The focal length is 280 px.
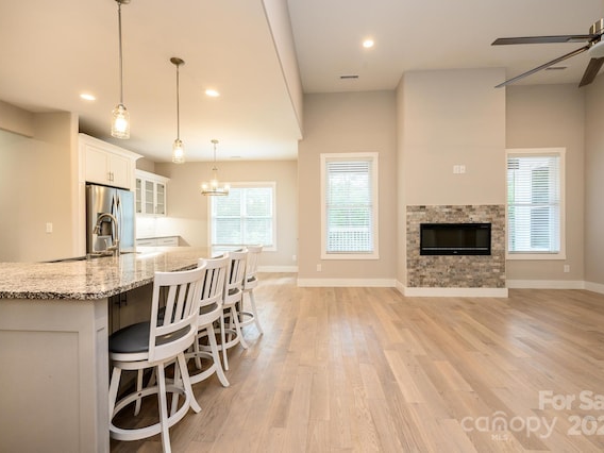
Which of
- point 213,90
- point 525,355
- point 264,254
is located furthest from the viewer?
point 264,254

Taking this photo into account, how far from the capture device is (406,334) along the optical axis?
2.99m

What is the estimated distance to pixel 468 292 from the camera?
4.44 metres

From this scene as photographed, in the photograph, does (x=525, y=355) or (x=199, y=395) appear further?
(x=525, y=355)

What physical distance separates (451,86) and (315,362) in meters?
4.62

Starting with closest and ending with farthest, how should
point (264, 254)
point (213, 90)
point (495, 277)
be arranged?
point (213, 90) < point (495, 277) < point (264, 254)

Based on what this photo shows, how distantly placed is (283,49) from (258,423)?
10.7 feet

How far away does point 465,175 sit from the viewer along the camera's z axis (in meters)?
4.51

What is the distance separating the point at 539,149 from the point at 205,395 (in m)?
6.31

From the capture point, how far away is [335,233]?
5.38 metres

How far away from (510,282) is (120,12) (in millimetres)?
6436

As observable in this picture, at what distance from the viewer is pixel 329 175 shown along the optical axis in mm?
5388

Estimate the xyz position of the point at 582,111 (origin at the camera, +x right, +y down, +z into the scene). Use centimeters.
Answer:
(497, -204, 491)

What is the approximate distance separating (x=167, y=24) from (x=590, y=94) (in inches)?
259

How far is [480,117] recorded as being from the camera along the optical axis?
448 cm

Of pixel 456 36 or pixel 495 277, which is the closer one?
pixel 456 36

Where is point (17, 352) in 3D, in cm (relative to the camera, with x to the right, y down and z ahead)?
(-122, 54, 126)

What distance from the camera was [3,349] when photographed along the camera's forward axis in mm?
1259

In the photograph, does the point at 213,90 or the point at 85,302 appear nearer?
the point at 85,302

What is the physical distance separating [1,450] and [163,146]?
18.3ft

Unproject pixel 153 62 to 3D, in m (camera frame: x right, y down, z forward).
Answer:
(-1.45, -1.61, 2.83)

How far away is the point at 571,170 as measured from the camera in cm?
494

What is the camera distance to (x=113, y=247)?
2.69 meters
